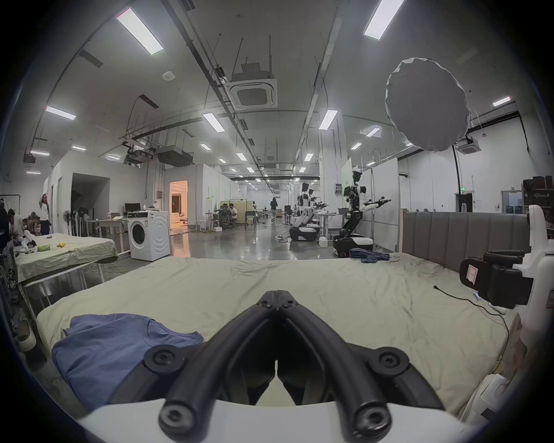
the surface at (x=321, y=103) or the surface at (x=259, y=133) nearer to camera
The surface at (x=321, y=103)
the surface at (x=343, y=97) or the surface at (x=256, y=180) nearer to camera
The surface at (x=343, y=97)
the surface at (x=235, y=263) or the surface at (x=226, y=165) nearer to camera
The surface at (x=235, y=263)
what depth is the surface at (x=177, y=302) at
Use cm.
About 50cm
